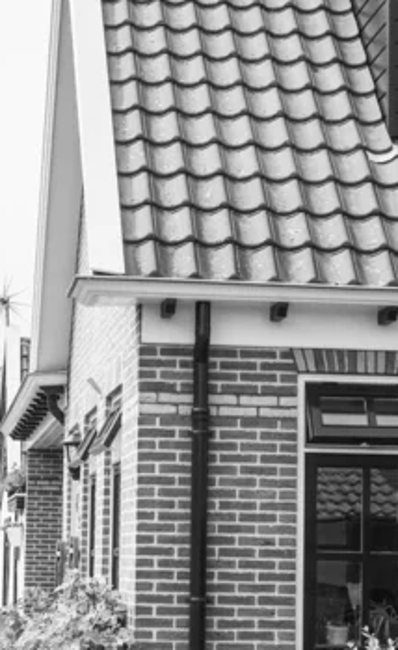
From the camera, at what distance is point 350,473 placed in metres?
10.7

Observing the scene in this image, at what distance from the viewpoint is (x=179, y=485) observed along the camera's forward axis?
412 inches

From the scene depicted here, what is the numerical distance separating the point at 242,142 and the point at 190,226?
97 centimetres

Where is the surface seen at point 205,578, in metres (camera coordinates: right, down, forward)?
(0.04, 1.57, 10.35)

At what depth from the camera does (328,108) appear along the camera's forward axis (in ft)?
38.2

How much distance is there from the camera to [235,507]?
10516 millimetres

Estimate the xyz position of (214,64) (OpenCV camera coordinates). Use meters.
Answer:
(0.11, -1.83, 11.82)

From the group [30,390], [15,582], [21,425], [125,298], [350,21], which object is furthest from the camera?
[15,582]

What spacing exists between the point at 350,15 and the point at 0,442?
28.8 meters

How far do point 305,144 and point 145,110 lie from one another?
1.10m

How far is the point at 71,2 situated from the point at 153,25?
0.60 metres

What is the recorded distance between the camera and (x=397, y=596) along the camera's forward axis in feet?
35.1

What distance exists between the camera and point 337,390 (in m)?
10.7

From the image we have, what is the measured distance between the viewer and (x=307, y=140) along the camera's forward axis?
447 inches

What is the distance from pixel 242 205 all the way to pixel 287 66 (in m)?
1.57

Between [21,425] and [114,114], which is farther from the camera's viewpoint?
[21,425]

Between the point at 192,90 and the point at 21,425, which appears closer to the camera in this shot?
the point at 192,90

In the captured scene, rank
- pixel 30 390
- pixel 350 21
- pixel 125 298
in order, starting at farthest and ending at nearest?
pixel 30 390 → pixel 350 21 → pixel 125 298

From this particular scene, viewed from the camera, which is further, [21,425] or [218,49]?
[21,425]

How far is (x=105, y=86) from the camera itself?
11.2m

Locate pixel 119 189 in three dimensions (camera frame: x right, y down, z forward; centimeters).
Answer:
(-51, -87, 1071)

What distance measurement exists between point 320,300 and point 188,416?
43.9 inches

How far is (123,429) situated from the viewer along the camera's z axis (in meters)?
11.3
